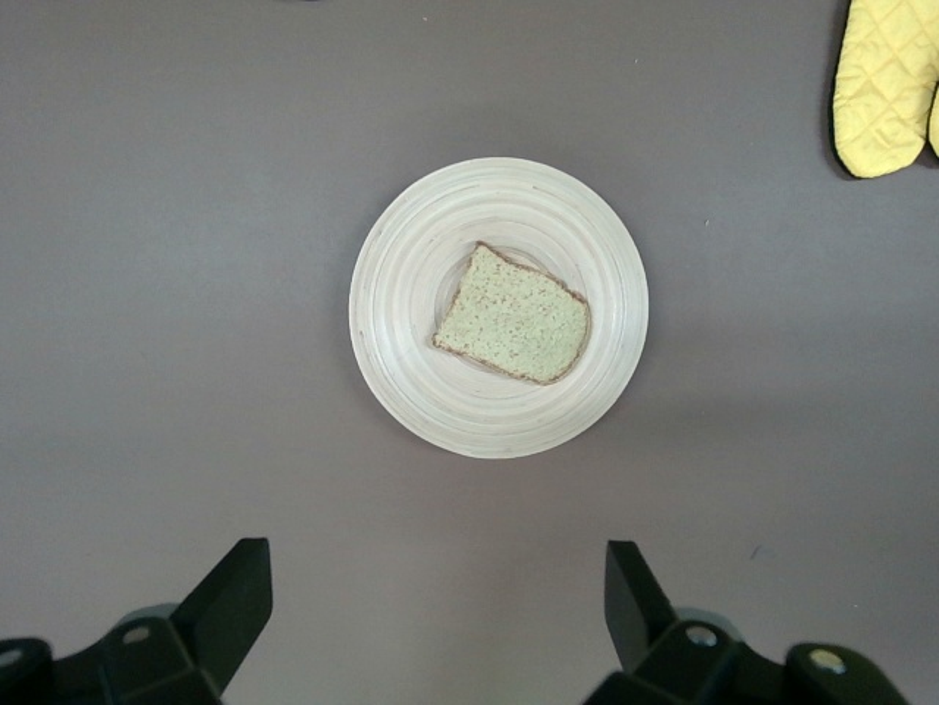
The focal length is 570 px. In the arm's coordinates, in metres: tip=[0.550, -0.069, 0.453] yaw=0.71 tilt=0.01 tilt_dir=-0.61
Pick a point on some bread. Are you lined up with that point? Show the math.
Bread: pixel (514, 319)
Spot straight below the gripper: (464, 377)
Offset right in the image ≈ 0.053 m
Offset up in the image ≈ 0.061 m
Image right, in the arm's axes = (cos(yaw), sin(yaw)) = (cos(0.71), sin(0.71)) = (0.758, 0.652)
Image up, in the arm's axes = (-sin(yaw), cos(yaw)) = (-0.652, 0.758)
Move = offset right × image right + offset up × image up = 0.053 × (0.758, 0.652) + 0.061 × (-0.652, 0.758) = (0.000, 0.081) m
New position = tip + move = (0.550, -0.069) + (0.000, 0.081) = (0.550, 0.012) m
Length of the move = √(0.000² + 0.081²) = 0.081 m
Lined up (within 0.02 m)? 0.081 ≥ 0.02, so no
